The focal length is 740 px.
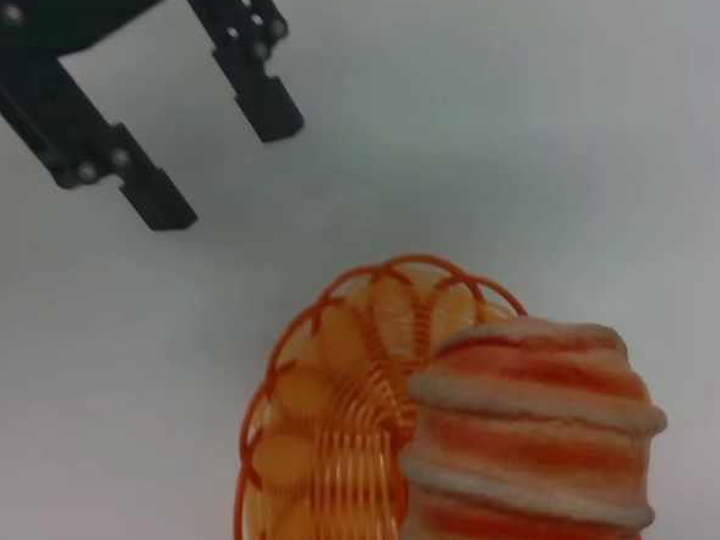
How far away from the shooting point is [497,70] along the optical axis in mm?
358

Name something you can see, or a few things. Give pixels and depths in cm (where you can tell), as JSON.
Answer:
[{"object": "basket", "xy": [328, 459], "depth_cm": 27.9}, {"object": "bread", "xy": [529, 447]}]

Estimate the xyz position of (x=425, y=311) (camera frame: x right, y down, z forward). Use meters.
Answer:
(0.026, 0.016, 0.293)

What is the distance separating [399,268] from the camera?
0.945 ft

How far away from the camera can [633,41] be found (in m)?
0.376

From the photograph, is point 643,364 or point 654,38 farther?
point 654,38

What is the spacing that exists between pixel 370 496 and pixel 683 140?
229 mm

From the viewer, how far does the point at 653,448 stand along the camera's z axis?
1.037ft

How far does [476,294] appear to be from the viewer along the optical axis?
285 millimetres

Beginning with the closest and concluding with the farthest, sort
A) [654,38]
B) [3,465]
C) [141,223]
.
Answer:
[3,465] → [141,223] → [654,38]

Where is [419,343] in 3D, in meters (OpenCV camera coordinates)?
(0.024, 0.029, 0.295)

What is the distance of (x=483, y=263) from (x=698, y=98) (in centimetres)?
14.7

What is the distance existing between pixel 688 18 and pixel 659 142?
7.6cm

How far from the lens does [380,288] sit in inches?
11.30

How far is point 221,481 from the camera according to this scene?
0.935 feet

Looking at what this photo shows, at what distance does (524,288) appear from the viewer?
32.8 centimetres

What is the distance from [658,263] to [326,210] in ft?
0.505
